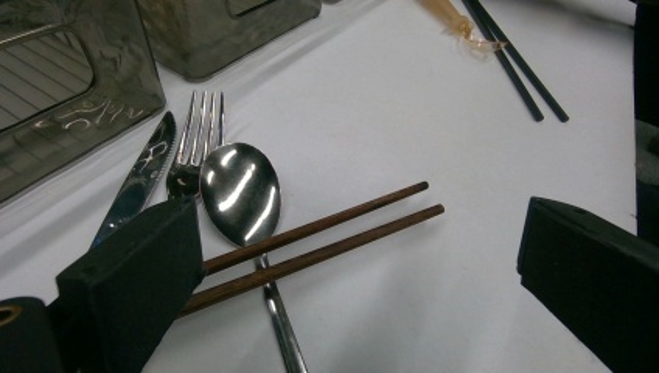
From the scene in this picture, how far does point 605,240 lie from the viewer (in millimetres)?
66

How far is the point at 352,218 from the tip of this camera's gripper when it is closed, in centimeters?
4.4

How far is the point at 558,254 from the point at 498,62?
261 millimetres

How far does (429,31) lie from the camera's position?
307 mm

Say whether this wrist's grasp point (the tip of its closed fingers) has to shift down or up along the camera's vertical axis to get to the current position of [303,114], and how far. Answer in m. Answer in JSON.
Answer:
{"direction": "up", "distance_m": 0.053}

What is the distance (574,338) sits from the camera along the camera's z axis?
14.3cm

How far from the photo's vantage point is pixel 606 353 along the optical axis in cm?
6.6

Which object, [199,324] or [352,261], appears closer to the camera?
[199,324]

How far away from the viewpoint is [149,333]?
0.225ft

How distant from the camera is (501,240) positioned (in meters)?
0.17

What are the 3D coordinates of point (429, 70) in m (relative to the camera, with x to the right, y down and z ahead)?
(0.079, -0.091, 0.265)

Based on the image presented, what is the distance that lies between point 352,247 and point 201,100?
0.13 meters

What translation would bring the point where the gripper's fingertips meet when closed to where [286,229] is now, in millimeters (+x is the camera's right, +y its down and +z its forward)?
(-30, 13, 46)

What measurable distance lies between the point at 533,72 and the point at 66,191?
0.34m

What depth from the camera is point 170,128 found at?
7.42 inches

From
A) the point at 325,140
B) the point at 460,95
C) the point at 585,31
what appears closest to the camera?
the point at 325,140

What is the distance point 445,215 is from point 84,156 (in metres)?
0.19

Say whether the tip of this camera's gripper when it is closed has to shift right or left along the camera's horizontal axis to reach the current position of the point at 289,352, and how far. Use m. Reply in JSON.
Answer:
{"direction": "left", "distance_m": 0.024}

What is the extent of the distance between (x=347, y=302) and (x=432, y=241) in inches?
2.12

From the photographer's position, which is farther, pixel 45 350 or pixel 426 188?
pixel 426 188

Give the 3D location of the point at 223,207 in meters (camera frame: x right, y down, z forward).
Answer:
(-0.047, 0.009, 0.148)

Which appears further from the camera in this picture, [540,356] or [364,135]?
[364,135]

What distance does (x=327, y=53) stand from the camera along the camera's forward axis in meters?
0.26

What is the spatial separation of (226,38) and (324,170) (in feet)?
0.37

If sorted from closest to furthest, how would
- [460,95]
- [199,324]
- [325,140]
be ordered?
[199,324]
[325,140]
[460,95]

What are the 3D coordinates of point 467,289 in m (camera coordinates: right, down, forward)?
(0.062, 0.046, 0.151)

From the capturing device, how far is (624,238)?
0.07 m
